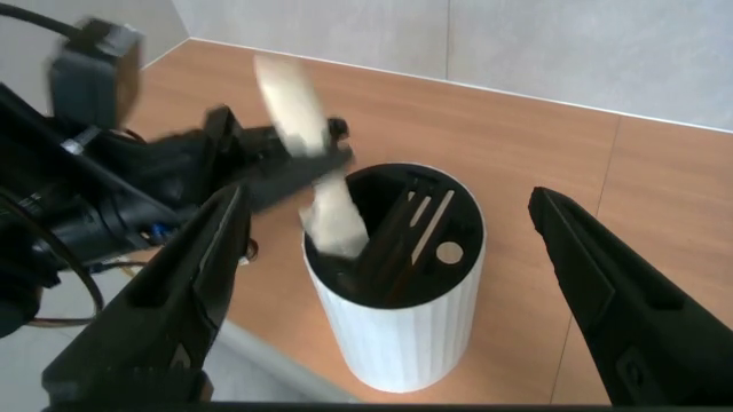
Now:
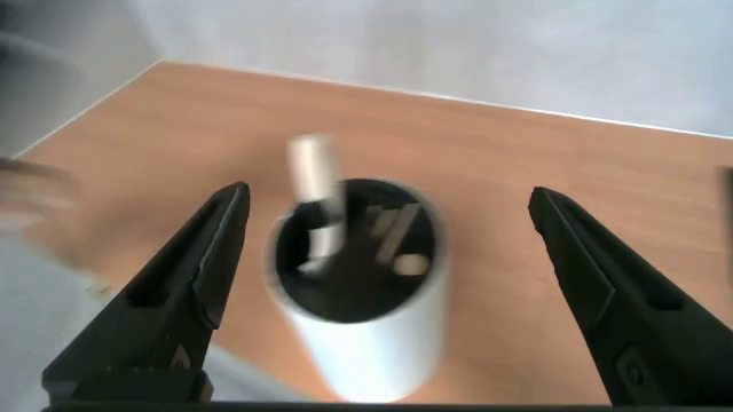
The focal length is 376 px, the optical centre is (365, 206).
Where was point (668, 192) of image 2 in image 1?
[710, 195]
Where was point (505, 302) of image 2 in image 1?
[532, 298]
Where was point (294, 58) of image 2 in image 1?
[324, 42]
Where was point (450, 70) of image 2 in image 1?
[484, 59]
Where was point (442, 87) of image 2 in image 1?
[474, 76]
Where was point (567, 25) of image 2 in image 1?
[613, 15]
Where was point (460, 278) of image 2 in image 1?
[486, 271]
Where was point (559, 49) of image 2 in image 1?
[602, 40]
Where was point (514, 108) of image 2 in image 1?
[548, 100]
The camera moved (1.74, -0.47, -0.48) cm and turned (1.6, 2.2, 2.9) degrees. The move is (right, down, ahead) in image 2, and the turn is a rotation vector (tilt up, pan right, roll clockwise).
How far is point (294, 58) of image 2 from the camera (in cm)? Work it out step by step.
Match in image 1: (324, 42)
Lens distortion: small
Without the rotation = (324, 42) rotated by (-1.6, -2.2, -2.9) degrees = (302, 56)
Disparity in x = 302 - 294 = 8 px, too small to triangulate
Estimated depth ≈ 86.5 cm
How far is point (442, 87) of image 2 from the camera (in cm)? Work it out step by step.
Match in image 1: (474, 76)
Lens distortion: small
Without the rotation = (474, 76) rotated by (-1.6, -2.2, -2.9) degrees = (451, 84)
Disparity in x = 451 - 442 = 9 px, too small to triangulate
Estimated depth ≈ 75.1 cm
